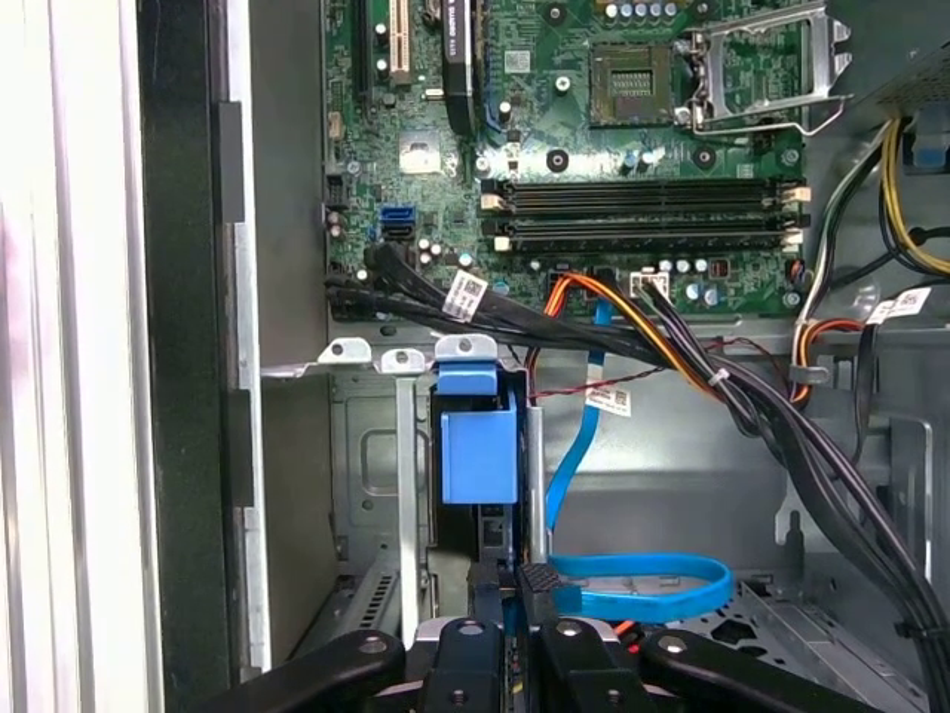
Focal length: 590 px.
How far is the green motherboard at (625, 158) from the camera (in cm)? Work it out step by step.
Physical span ≈ 24.5 cm
Edges: (325, 158), (802, 158)
Span in pixels = 802 - 325 = 477 px
Distance = focal length · physical span / span in pixels = 590 · 24.5 / 477 = 30.3 cm
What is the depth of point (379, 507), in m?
0.321
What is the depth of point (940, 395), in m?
0.212
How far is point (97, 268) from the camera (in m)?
0.332
